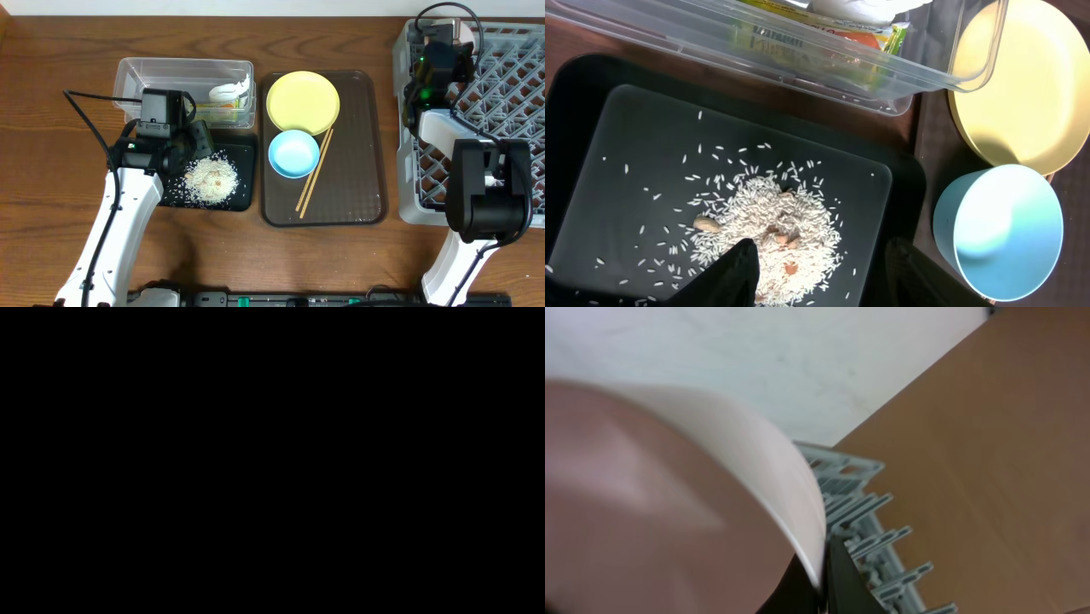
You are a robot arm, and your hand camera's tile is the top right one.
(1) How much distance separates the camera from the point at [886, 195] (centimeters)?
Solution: 26.5cm
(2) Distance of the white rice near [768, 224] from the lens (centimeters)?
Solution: 23.3cm
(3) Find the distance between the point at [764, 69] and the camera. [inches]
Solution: 9.3in
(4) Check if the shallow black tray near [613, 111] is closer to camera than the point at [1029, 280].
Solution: yes
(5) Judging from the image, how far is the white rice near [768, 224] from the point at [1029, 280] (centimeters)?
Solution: 24.4cm
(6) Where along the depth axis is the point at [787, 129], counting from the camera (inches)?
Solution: 9.0in
